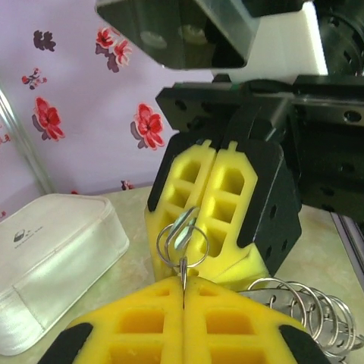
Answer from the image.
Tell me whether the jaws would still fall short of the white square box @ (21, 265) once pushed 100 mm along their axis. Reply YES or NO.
YES
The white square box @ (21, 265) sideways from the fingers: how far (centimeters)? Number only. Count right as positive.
-22.4
